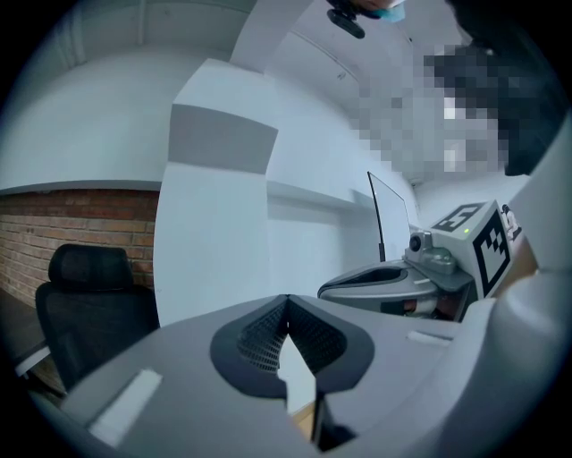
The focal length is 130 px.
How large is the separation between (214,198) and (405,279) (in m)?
0.532

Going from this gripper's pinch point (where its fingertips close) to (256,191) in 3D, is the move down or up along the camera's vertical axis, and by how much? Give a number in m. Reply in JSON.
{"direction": "up", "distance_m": 0.203}

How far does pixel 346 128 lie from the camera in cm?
128.5

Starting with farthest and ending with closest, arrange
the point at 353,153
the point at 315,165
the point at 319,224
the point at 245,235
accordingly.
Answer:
the point at 353,153 > the point at 319,224 > the point at 315,165 > the point at 245,235

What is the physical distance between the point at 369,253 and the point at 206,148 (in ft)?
4.949

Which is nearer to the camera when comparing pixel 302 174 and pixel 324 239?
pixel 302 174

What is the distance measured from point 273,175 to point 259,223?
0.260m

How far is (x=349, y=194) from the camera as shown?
0.967 m

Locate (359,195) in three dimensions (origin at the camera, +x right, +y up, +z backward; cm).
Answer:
(63.6, 28.1, -105.6)

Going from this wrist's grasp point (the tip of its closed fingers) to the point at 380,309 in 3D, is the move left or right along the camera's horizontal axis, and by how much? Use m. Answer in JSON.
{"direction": "right", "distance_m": 0.062}

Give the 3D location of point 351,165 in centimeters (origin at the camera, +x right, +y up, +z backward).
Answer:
(60.6, 57.1, -110.2)

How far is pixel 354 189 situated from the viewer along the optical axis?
3.367 ft

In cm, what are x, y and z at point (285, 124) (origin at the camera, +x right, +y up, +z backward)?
(0.0, 68.2, -76.3)

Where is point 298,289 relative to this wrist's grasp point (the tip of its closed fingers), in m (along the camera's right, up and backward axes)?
(0.067, -0.313, -0.654)

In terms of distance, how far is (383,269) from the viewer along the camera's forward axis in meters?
0.128

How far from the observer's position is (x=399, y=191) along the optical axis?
2.042m

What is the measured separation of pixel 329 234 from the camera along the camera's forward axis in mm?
968

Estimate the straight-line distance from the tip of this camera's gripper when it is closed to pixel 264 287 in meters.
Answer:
0.418

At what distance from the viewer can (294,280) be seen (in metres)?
0.760

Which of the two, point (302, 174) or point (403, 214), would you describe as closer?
point (302, 174)

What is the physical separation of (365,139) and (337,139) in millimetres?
944

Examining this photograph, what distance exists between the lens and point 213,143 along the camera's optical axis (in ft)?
1.351

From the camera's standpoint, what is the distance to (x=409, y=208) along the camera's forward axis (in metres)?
2.363

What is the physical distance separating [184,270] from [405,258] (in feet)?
1.725

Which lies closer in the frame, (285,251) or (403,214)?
(285,251)

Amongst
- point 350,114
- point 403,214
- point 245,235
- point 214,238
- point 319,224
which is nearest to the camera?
point 214,238

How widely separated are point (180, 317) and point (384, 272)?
1.783ft
